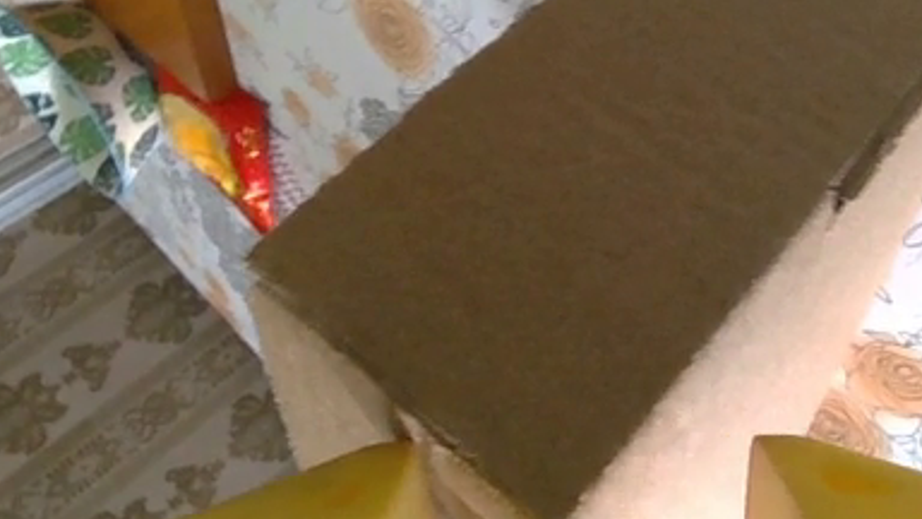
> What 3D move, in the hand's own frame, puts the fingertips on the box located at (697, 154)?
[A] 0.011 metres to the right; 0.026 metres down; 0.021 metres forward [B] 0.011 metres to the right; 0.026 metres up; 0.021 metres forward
[B]
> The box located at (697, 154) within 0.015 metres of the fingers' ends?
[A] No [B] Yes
[A]
